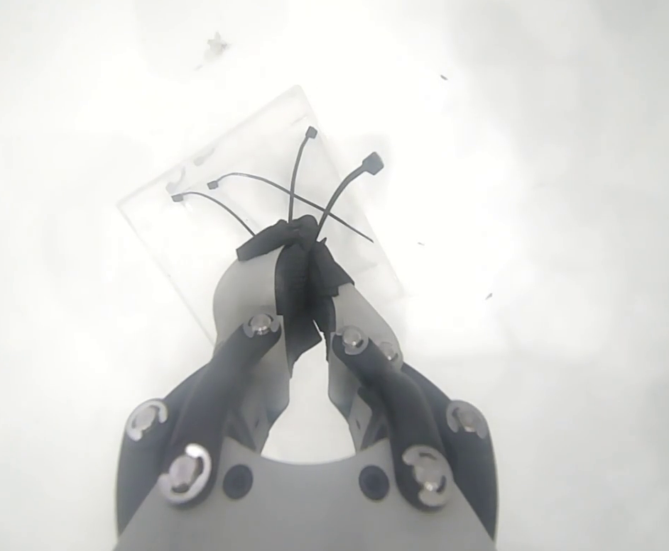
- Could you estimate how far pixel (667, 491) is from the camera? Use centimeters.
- 21.1 cm
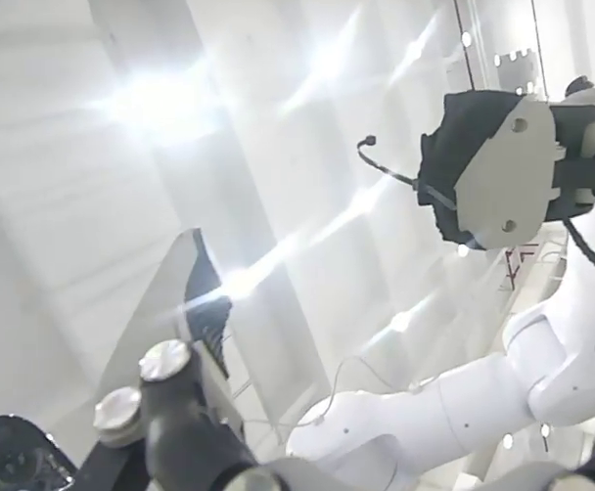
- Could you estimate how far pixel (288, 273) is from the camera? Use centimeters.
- 519.8 cm
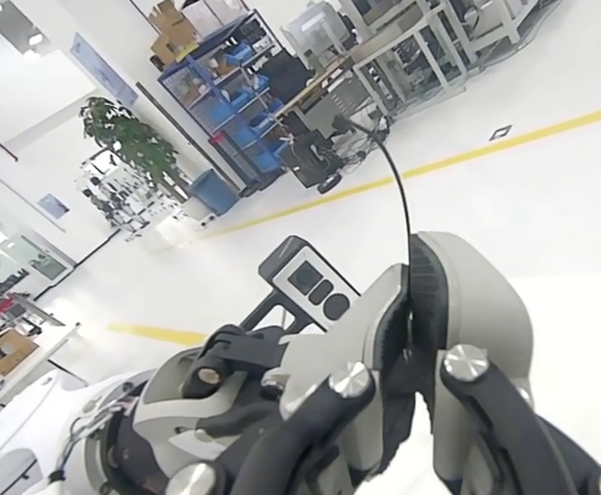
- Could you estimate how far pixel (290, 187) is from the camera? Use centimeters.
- 463.5 cm
